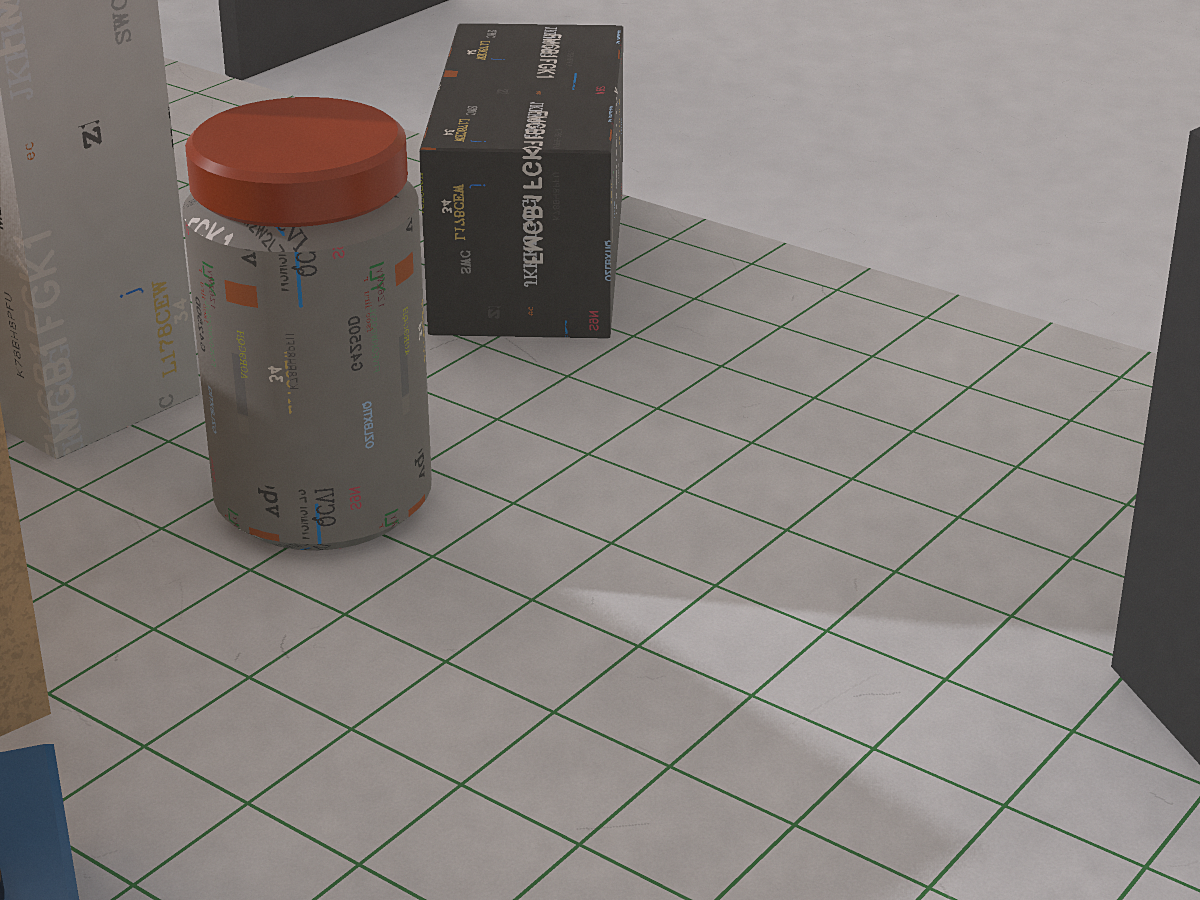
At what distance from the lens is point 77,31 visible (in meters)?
0.595

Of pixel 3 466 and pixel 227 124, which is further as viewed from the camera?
pixel 227 124

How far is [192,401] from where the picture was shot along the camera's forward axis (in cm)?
67.5

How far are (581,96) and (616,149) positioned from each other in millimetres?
24

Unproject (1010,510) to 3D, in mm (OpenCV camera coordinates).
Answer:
(119, 18, 617)

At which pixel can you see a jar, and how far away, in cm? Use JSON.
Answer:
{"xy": [309, 320], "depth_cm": 55.6}

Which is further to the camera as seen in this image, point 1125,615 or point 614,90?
point 614,90

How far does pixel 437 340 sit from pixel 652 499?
12.4cm

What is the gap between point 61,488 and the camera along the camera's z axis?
24.74 inches

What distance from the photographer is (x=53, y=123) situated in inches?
23.61

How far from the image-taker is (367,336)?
0.565 metres

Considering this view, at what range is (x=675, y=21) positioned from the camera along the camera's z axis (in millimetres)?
3383

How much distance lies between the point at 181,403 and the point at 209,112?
256 millimetres

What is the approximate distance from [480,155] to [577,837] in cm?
26.5

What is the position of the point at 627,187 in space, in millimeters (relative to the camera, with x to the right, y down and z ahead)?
(36, -347, 2802)

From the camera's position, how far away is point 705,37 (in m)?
3.317

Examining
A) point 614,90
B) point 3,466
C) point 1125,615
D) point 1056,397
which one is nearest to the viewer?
point 3,466

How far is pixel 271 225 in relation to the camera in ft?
1.794
